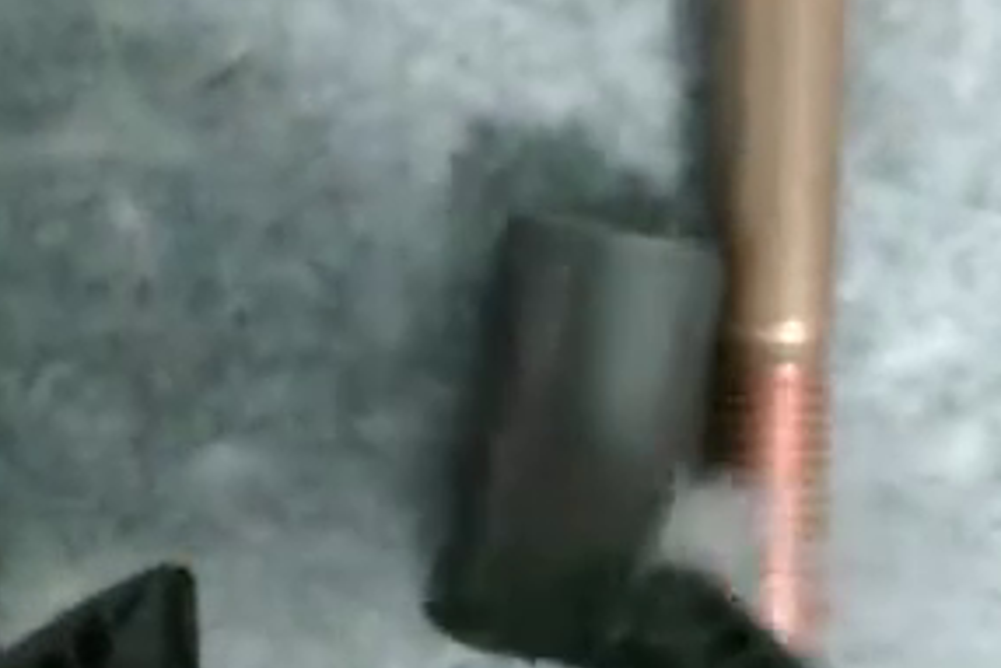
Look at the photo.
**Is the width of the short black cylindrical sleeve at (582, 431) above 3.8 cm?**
No

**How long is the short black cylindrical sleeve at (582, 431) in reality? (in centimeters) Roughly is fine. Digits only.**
3

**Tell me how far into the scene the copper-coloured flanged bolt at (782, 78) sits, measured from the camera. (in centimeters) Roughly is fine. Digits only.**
12

